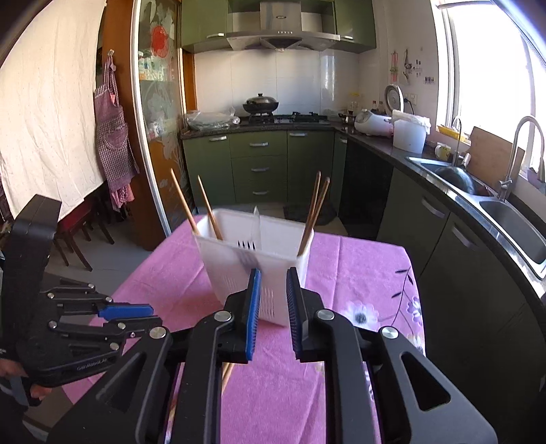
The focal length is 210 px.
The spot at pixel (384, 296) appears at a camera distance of 0.334 metres.
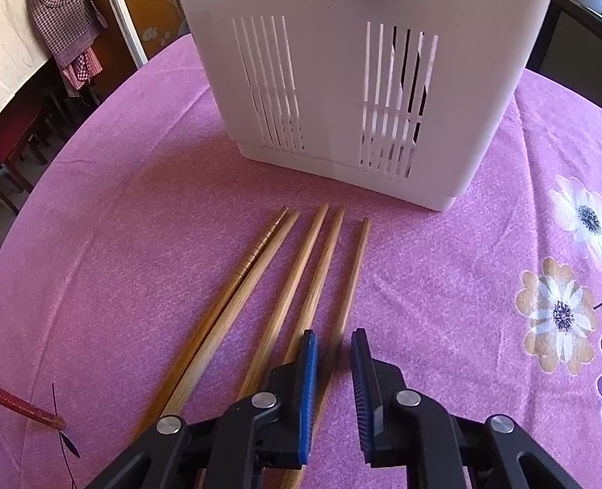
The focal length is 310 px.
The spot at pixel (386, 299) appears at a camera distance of 0.134 metres.
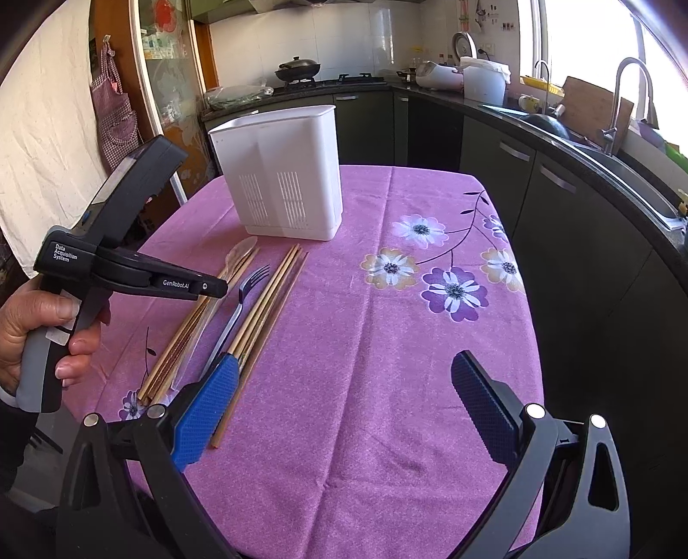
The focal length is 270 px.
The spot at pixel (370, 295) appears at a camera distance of 0.262 metres.
